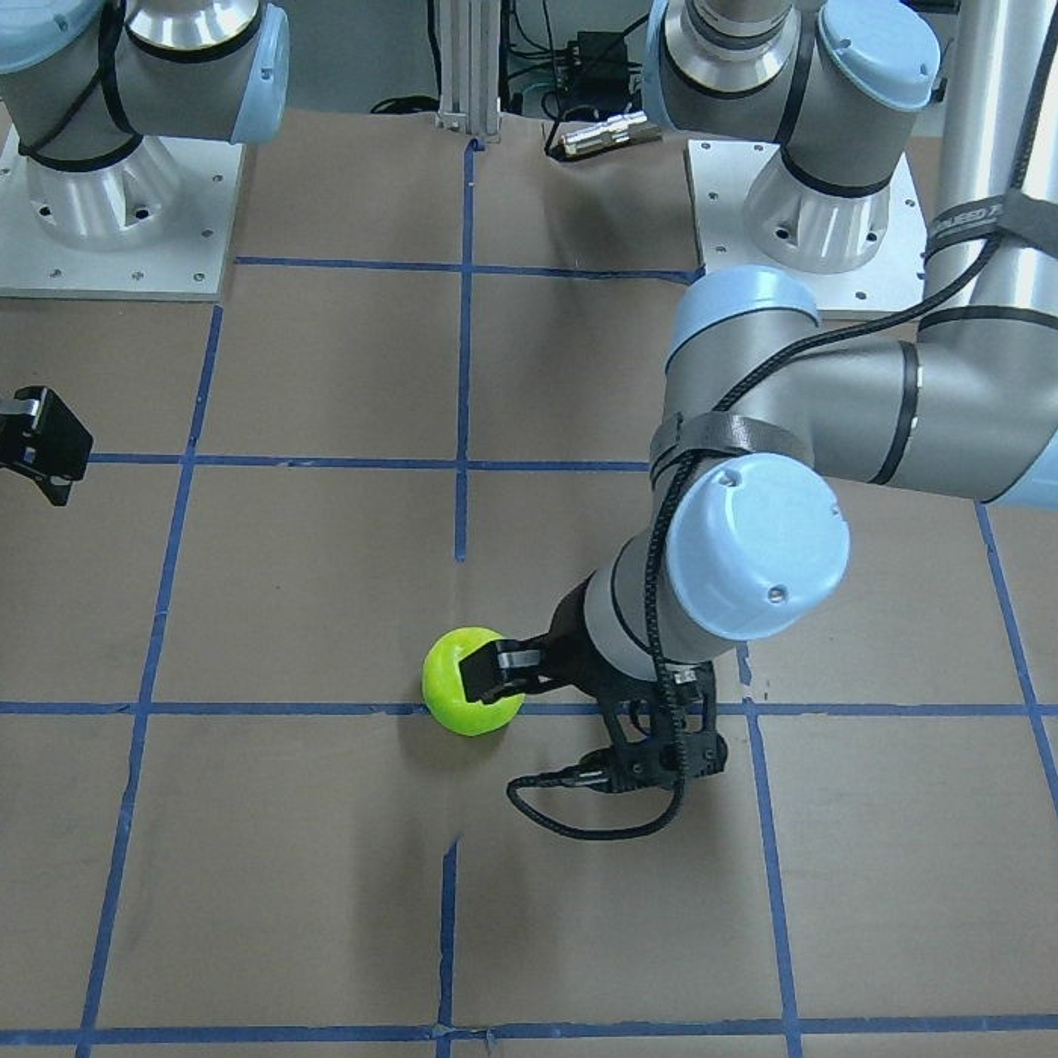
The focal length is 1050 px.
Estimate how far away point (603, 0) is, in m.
2.389
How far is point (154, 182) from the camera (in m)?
1.051
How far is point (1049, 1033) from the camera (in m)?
0.750
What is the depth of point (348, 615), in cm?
89.5
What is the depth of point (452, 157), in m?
1.162
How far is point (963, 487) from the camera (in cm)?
53.3
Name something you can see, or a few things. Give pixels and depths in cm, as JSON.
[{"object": "rear aluminium frame post", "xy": [469, 103], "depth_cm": 116.1}]
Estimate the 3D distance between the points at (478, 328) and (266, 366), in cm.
21.0
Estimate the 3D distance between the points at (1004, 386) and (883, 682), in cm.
42.2
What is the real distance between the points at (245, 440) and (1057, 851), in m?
0.773
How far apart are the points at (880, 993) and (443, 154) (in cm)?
92.7
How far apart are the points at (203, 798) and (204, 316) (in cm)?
49.0
